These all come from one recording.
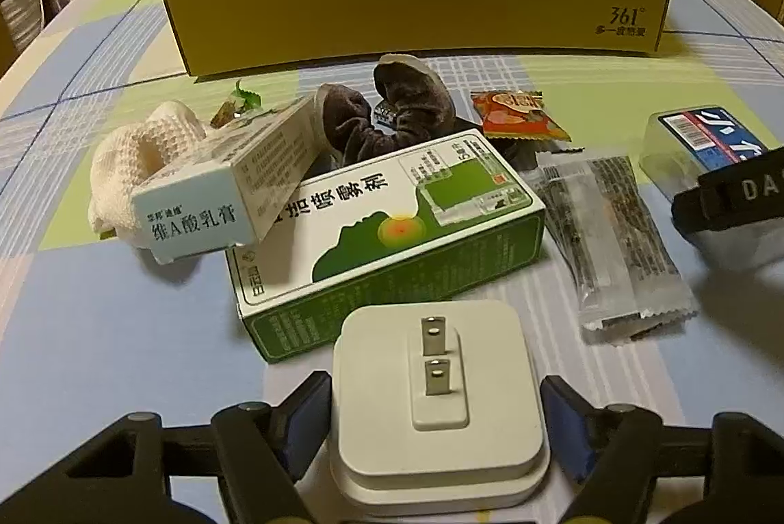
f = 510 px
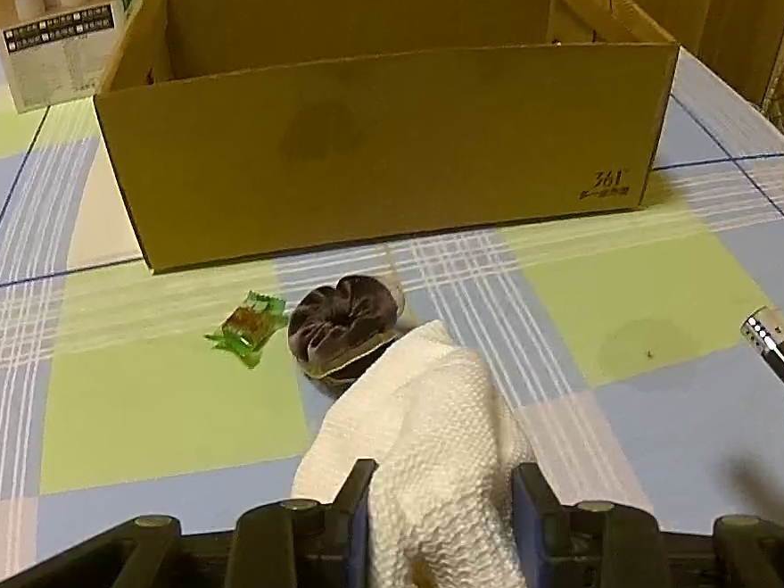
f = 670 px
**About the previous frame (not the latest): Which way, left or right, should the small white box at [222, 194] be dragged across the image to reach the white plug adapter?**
Right.

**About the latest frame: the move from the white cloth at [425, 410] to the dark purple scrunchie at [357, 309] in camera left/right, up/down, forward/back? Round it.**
4 centimetres to the left, 2 centimetres up and 20 centimetres forward.

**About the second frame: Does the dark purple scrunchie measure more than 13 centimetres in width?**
No.

